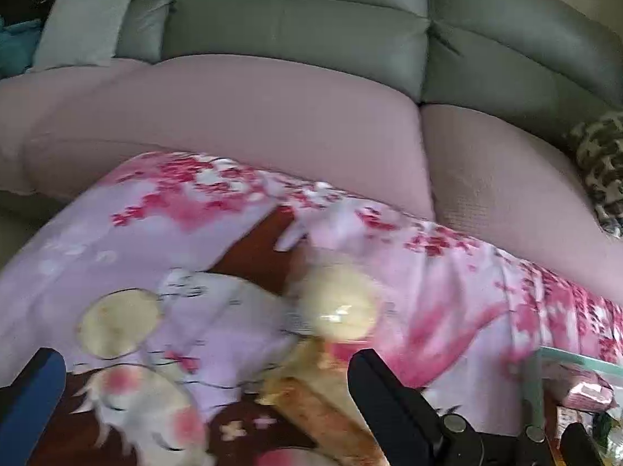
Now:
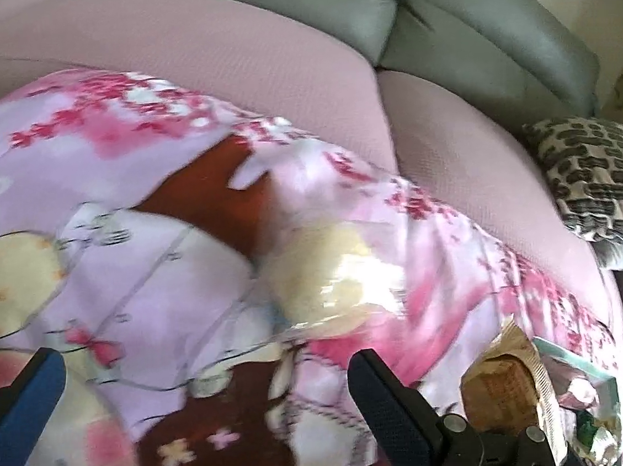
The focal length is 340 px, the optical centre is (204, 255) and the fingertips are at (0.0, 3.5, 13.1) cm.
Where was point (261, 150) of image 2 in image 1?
[302, 216]
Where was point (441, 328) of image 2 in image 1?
[449, 345]
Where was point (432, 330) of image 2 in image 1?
[440, 347]
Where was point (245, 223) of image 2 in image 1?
[285, 276]
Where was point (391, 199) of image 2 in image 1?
[411, 242]
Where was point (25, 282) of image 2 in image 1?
[135, 322]
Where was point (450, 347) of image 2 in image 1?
[457, 360]
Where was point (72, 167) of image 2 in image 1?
[160, 241]
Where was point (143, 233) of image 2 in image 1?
[214, 288]
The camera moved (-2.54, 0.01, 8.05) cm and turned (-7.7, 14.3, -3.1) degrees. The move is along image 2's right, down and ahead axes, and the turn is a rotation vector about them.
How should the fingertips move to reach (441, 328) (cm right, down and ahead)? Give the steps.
In image 1: (449, 345)
Lens distortion: too large to triangulate
Depth by eye ~ 18.4 cm
Right of the camera ~ 15.9 cm
Down from the camera ~ 4.9 cm
Offset = (right, down, depth) - fingertips = (15.9, 4.9, 18.4) - (0.0, 3.5, 13.1) = (15.9, 1.4, 5.3) cm
Would closing now pinch that exact spot? no
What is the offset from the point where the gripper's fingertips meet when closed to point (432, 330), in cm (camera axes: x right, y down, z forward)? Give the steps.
In image 1: (440, 347)
Lens distortion: too large to triangulate
Depth by eye ~ 18.2 cm
Right of the camera ~ 14.9 cm
Down from the camera ~ 4.9 cm
Offset = (right, down, depth) - fingertips = (14.9, 4.9, 18.2) - (0.0, 3.5, 13.1) = (14.9, 1.4, 5.1) cm
Would closing now pinch that exact spot? no
